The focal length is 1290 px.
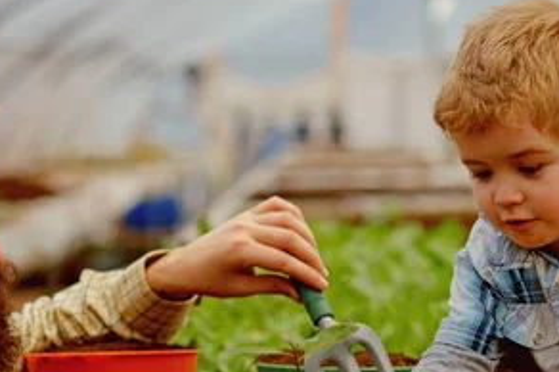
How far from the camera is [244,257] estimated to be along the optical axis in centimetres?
251

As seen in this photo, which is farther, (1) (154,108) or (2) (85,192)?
(1) (154,108)

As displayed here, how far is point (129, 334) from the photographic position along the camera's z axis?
2.85m

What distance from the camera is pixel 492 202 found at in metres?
2.23

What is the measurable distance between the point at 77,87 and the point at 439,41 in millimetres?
8614

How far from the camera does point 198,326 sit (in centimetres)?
360

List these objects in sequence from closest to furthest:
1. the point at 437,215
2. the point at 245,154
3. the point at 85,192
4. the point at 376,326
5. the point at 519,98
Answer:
the point at 519,98, the point at 376,326, the point at 437,215, the point at 85,192, the point at 245,154

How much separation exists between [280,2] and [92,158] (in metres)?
7.71

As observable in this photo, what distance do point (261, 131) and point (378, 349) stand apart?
73.2 ft

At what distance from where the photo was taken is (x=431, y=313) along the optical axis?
11.3 feet

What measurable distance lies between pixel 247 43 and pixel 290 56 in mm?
1015

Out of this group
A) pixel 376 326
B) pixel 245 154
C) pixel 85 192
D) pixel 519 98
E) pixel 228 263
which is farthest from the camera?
pixel 245 154

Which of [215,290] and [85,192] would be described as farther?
[85,192]

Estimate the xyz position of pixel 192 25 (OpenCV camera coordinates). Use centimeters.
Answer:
(-152, -278, 2258)

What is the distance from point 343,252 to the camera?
4.62 meters

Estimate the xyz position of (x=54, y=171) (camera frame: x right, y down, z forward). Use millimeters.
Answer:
(-2536, -162, 14542)

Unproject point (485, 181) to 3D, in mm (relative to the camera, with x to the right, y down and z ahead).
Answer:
(359, -8, 2266)

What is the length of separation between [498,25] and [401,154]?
13634mm

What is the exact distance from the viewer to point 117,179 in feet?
45.9

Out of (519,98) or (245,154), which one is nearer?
(519,98)

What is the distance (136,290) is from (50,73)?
14.4 metres

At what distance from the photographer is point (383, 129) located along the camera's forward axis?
980 inches

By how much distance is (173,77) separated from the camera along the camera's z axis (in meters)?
28.6
